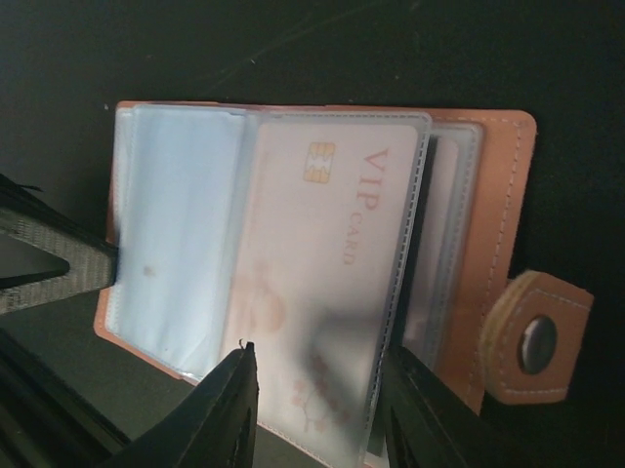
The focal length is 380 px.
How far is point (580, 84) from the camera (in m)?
0.089
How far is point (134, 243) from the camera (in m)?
0.153
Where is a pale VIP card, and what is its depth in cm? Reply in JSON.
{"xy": [330, 184], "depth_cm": 11.1}
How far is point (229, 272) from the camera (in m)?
0.127
